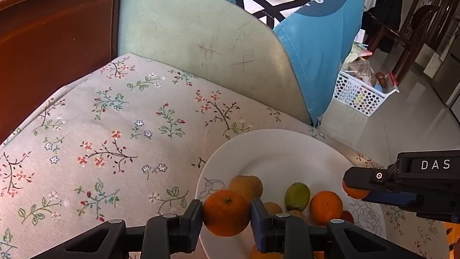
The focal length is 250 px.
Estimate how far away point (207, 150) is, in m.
0.259
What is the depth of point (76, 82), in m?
0.278
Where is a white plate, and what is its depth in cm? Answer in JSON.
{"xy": [282, 157], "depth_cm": 27.0}
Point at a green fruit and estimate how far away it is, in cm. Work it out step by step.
Position in the image: (297, 193)
Endpoints: (284, 196), (310, 197)
Size in the image = √((310 − 284)² + (197 − 196)²) = 26 px
Physical size ≈ 2.4 cm
Depth = focal length × physical size / size in the image = 250 × 2.4 / 26 = 23.1 cm
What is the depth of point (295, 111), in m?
0.322
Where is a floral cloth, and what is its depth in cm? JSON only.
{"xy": [122, 143], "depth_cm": 23.7}
